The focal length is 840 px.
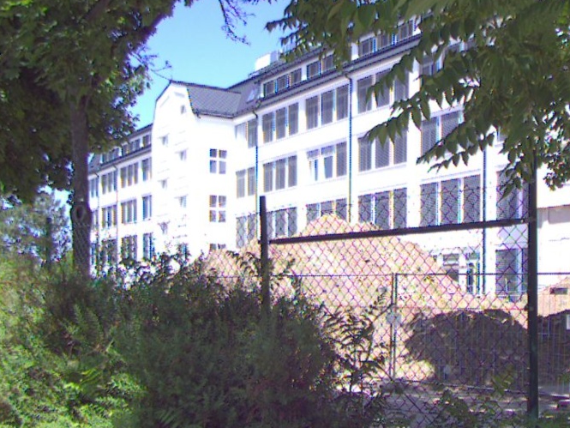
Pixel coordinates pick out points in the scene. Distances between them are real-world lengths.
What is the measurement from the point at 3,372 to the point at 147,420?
120 centimetres

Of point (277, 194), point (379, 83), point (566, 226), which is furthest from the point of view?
point (277, 194)

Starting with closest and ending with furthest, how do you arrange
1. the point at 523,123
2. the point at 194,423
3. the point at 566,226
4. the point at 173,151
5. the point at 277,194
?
the point at 523,123 < the point at 194,423 < the point at 566,226 < the point at 277,194 < the point at 173,151

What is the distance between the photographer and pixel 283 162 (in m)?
67.3

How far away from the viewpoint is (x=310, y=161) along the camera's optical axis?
64.3 meters

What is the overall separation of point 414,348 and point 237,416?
40.0ft

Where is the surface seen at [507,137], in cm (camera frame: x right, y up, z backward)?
(90, 29, -343)

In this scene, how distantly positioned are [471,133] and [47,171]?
53.2 ft

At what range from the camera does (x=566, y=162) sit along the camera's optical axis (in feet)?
52.7

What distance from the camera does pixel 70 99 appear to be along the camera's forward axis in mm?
8248

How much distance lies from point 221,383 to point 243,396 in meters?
0.19

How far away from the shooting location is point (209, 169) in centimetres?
7381

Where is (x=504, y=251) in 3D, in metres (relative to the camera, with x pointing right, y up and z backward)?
(12.17, -1.98, -46.47)

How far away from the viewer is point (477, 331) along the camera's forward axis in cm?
1604

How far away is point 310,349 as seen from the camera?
4901 mm

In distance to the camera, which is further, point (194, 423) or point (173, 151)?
point (173, 151)

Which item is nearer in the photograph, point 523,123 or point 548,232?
point 523,123

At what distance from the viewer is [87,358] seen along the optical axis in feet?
17.8

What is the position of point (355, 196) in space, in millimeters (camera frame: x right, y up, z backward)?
(4928, 1084, -58875)

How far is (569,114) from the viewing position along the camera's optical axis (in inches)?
136

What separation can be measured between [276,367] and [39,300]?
212 cm

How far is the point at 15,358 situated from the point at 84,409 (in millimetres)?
749

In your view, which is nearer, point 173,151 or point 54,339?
point 54,339
